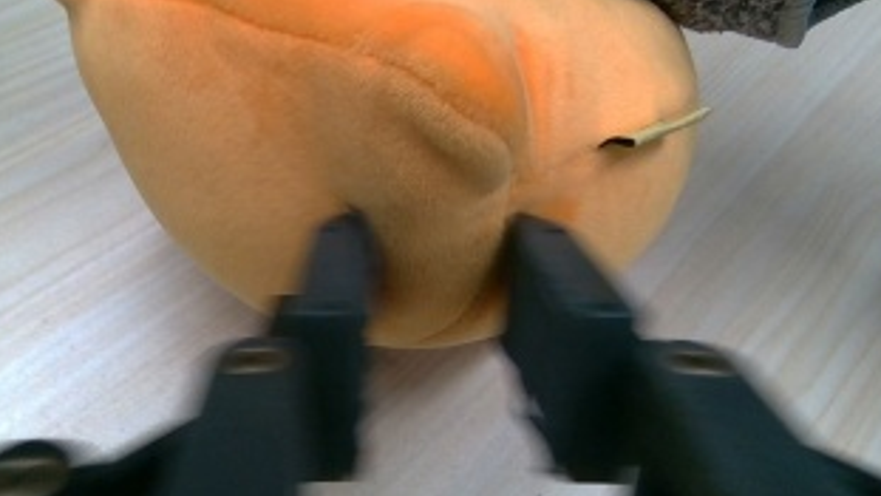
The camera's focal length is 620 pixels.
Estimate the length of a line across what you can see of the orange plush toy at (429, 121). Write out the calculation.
Actual span ~ 10.0 cm
Endpoints: (106, 121), (655, 121)
Span in pixels = 655 - 106 = 549 px
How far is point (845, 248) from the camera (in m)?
0.22
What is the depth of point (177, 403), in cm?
15.4
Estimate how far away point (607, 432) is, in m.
0.08
